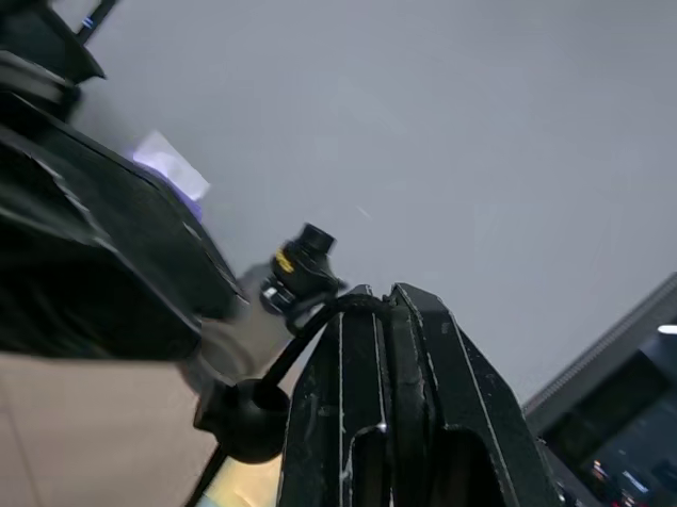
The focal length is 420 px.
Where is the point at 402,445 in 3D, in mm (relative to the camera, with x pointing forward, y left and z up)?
(61, -9, -28)

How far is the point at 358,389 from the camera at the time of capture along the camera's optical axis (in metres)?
0.063

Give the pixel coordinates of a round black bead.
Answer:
[248,420]

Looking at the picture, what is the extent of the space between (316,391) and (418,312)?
25mm

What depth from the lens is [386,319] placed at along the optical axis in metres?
0.079

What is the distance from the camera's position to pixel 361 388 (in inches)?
2.47

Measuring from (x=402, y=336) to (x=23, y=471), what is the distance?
0.991ft

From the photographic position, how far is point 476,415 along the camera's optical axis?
60 mm

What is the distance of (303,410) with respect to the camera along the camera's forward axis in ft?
0.207

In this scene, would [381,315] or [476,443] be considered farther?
[381,315]

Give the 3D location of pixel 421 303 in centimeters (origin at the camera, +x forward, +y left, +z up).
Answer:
(8.4, -1.7, -1.0)

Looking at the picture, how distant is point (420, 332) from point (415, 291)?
0.79 inches

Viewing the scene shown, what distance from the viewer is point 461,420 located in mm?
59

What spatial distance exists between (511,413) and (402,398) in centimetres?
1.7

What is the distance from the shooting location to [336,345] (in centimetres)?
7.3

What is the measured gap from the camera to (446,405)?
6.0cm
